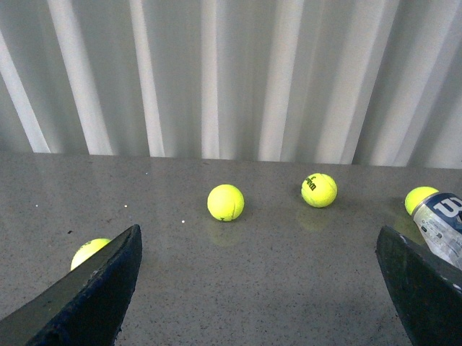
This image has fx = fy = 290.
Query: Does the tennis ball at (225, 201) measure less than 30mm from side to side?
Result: No.
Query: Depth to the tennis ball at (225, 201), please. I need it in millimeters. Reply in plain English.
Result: Around 507mm.
